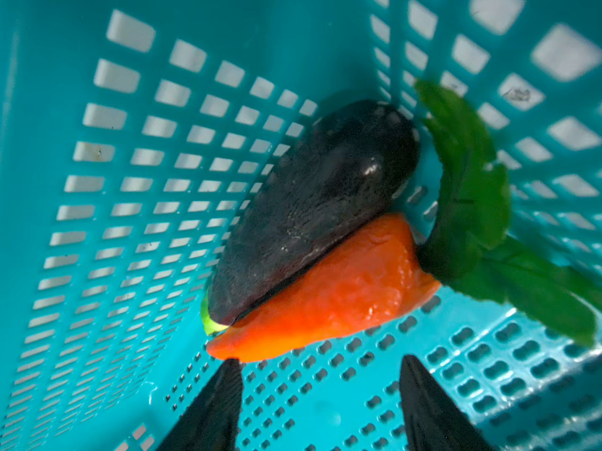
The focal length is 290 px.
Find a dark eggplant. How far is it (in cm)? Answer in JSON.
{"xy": [321, 196], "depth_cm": 10.4}
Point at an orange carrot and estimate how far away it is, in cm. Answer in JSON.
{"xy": [334, 293], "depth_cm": 11.1}
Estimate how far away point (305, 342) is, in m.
0.125
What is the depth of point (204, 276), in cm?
16.8
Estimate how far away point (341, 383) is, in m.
0.161
